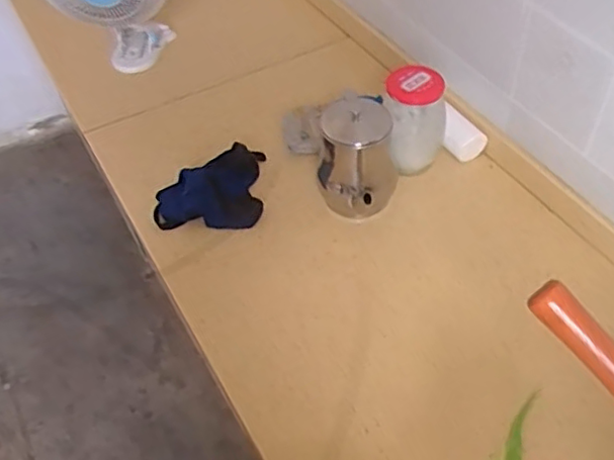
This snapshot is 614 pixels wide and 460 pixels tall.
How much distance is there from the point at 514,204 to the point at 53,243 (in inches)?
70.09

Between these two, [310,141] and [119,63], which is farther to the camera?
[119,63]

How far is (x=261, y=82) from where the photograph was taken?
4.424 ft

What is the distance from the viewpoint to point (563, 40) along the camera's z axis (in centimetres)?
81.6

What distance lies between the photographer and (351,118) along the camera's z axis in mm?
898

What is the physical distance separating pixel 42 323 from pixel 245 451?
81.1 cm

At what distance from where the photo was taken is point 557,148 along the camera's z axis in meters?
0.91

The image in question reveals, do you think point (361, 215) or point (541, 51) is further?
point (361, 215)

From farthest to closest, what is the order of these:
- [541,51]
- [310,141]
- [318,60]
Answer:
[318,60] → [310,141] → [541,51]

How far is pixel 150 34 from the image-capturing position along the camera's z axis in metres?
1.42

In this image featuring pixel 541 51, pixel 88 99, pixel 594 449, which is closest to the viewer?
pixel 594 449

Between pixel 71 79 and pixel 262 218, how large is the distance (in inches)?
28.97

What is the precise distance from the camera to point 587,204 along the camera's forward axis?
2.964ft

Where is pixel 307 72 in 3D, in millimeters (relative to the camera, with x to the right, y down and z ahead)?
(3, -340, 1352)

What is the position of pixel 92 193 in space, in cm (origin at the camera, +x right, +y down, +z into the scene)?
(-79.9, -13.7, 244.1)

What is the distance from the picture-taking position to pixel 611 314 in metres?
0.81

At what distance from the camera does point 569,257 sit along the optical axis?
0.89 m

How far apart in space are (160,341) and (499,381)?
1.29 metres

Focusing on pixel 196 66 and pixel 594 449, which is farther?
pixel 196 66

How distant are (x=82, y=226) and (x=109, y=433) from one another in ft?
3.00

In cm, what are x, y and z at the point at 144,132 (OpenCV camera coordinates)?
(-31.7, -19.2, 127.0)

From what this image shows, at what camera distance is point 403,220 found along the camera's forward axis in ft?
3.17

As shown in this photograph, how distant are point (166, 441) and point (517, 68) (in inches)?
48.85
